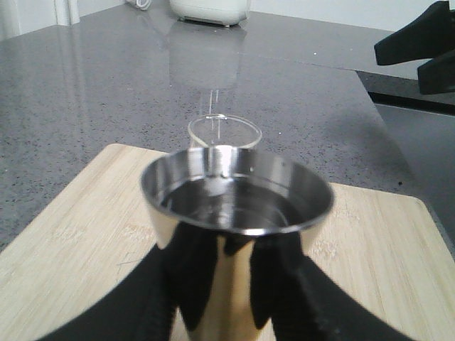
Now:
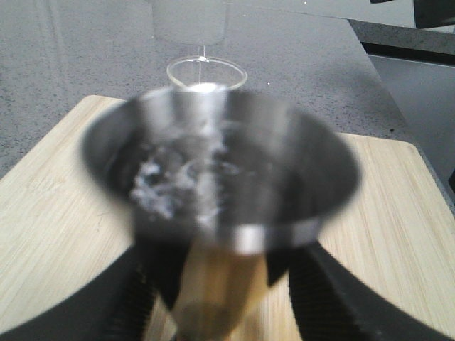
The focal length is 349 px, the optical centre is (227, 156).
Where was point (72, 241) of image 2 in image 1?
[92, 290]
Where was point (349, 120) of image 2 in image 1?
[358, 172]
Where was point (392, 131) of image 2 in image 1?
[400, 184]
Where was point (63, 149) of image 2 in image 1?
[86, 196]
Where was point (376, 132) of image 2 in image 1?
[384, 185]
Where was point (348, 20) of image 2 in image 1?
[356, 72]
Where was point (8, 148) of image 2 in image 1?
[33, 193]
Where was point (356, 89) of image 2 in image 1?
[364, 140]
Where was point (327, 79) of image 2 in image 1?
[336, 130]
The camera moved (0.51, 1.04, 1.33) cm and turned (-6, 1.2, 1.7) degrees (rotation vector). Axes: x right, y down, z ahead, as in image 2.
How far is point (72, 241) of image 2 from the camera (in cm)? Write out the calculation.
Same point in image 1: (92, 290)
Lens distortion: small
Without the rotation = (92, 290) rotated by (6, -1.2, -1.7) degrees = (92, 254)
Disparity in x = 92 - 72 = 20 px
Pixels from centre = 92 - 227 = -135 px
Depth = (focal length * move right - pixels from centre * move ahead) / disparity = (349 * 0.51 - (-135) * 1.33) / 20 = (177.99 - (-179.55)) / 20 = 357.54 / 20 = 17.9 cm
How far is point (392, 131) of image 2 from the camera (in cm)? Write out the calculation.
Same point in image 1: (400, 184)
Lens distortion: small
Without the rotation = (400, 184) rotated by (6, -1.2, -1.7) degrees = (391, 142)
Disparity in y = 142 - 131 = 11 px
Pixels from centre = 142 - 156 = -14 px
Depth = (focal length * move down - pixels from centre * move ahead) / disparity = (349 * 1.04 - (-14) * 1.33) / 11 = (362.96 - (-18.62)) / 11 = 381.58 / 11 = 34.7 cm
